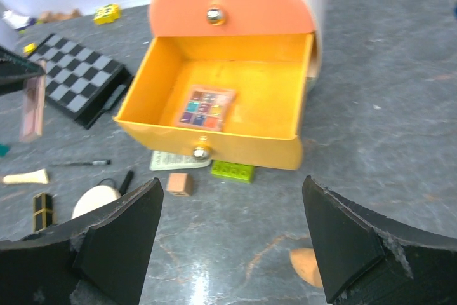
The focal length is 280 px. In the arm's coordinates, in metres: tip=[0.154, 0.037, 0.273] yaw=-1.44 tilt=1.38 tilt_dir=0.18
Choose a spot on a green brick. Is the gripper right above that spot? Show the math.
Green brick: pixel (235, 171)
Spot straight below the gripper: (283, 252)
Offset right in the image ≈ -0.063 m
Offset up in the image ≈ 0.119 m
Image right, in the arm's axes = (cos(yaw), sin(yaw)) = (cos(-1.44), sin(-1.44)) = (0.130, -0.991)
Image up, in the arm's axes = (-sin(yaw), cos(yaw)) = (0.991, 0.130)
Move = offset right × image right + offset up × image up = -0.063 × (0.130, -0.991) + 0.119 × (0.991, 0.130) = (0.110, 0.078) m
Target = tip + move = (0.154, 0.037) + (0.110, 0.078) = (0.264, 0.115) m
Length of the move = √(0.110² + 0.078²) = 0.135 m
Lined up (within 0.02 m)? 0.135 ≥ 0.02, so no
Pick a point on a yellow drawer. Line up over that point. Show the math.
Yellow drawer: pixel (255, 65)
Spot straight below the gripper: (283, 252)
Offset right in the image ≈ -0.009 m
Offset up in the image ≈ 0.252 m
Image right, in the arm's axes = (cos(yaw), sin(yaw)) = (cos(-1.44), sin(-1.44)) = (0.130, -0.991)
Image up, in the arm's axes = (-sin(yaw), cos(yaw)) = (0.991, 0.130)
Move = offset right × image right + offset up × image up = -0.009 × (0.130, -0.991) + 0.252 × (0.991, 0.130) = (0.249, 0.042) m
Target = tip + move = (0.154, 0.037) + (0.249, 0.042) = (0.403, 0.079) m
Length of the move = √(0.249² + 0.042²) = 0.253 m
Lined up before the move (within 0.02 m)? 0.253 ≥ 0.02, so no
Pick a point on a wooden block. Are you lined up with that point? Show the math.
Wooden block: pixel (181, 180)
Spot straight below the gripper: (283, 252)
Offset right in the image ≈ -0.148 m
Offset up in the image ≈ 0.109 m
Image right, in the arm's axes = (cos(yaw), sin(yaw)) = (cos(-1.44), sin(-1.44)) = (0.130, -0.991)
Image up, in the arm's axes = (-sin(yaw), cos(yaw)) = (0.991, 0.130)
Move = offset right × image right + offset up × image up = -0.148 × (0.130, -0.991) + 0.109 × (0.991, 0.130) = (0.089, 0.161) m
Target = tip + move = (0.154, 0.037) + (0.089, 0.161) = (0.243, 0.198) m
Length of the move = √(0.089² + 0.161²) = 0.184 m
Lined up (within 0.02 m)? 0.184 ≥ 0.02, so no
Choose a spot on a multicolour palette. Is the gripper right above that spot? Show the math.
Multicolour palette: pixel (209, 101)
Spot straight below the gripper: (283, 252)
Offset right in the image ≈ -0.079 m
Offset up in the image ≈ 0.197 m
Image right, in the arm's axes = (cos(yaw), sin(yaw)) = (cos(-1.44), sin(-1.44)) = (0.130, -0.991)
Image up, in the arm's axes = (-sin(yaw), cos(yaw)) = (0.991, 0.130)
Move = offset right × image right + offset up × image up = -0.079 × (0.130, -0.991) + 0.197 × (0.991, 0.130) = (0.185, 0.104) m
Target = tip + move = (0.154, 0.037) + (0.185, 0.104) = (0.339, 0.141) m
Length of the move = √(0.185² + 0.104²) = 0.212 m
Lined up (within 0.02 m)? 0.212 ≥ 0.02, so no
